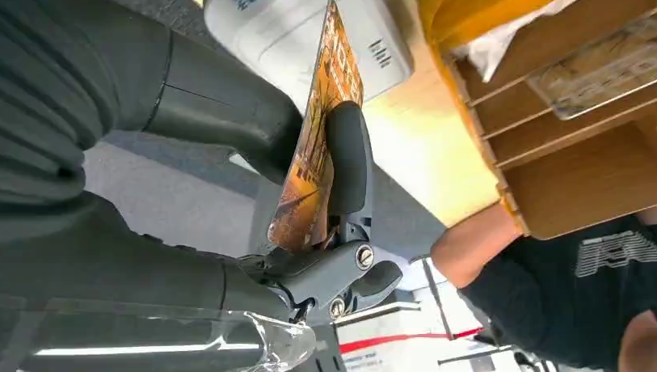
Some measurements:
Query: Camera distance of the spot at pixel (624,223) (m)?
Result: 0.809 m, roughly.
Query: Can you tell how far the spot at pixel (569,336) is from the camera (m)?
Result: It's roughly 0.736 m from the lens.
Query: Compare the spot at pixel (359,38) with the spot at pixel (241,173): which one is closer to the camera?
Result: That's the spot at pixel (359,38).
Query: Please compute the straight-line distance between the spot at pixel (490,243) and the spot at pixel (604,291). Measure in m.
Result: 0.381 m
Query: At what distance from the camera does the spot at pixel (566,49) appear (m)?
Result: 0.172 m.
Query: Please compare the spot at pixel (604,291) and the spot at pixel (490,243) and say which is nearer to the camera.
Result: The spot at pixel (490,243), by the look of it.
Query: Distance between the spot at pixel (569,336) and the spot at pixel (241,173) please
Measure in m.
Result: That's roughly 1.426 m.
